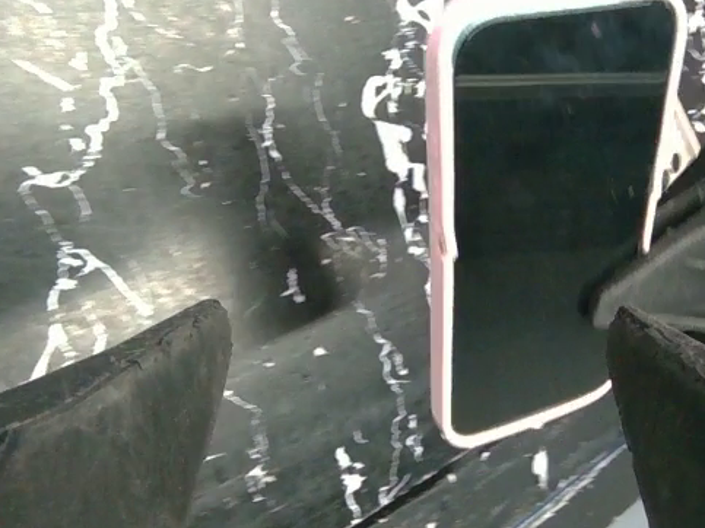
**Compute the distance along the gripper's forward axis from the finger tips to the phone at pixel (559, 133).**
The phone at pixel (559, 133): 51 mm.

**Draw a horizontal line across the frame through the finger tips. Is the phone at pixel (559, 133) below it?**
No.

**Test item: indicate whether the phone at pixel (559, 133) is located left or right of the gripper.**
For the phone at pixel (559, 133), it's right.

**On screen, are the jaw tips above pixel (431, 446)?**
Yes.

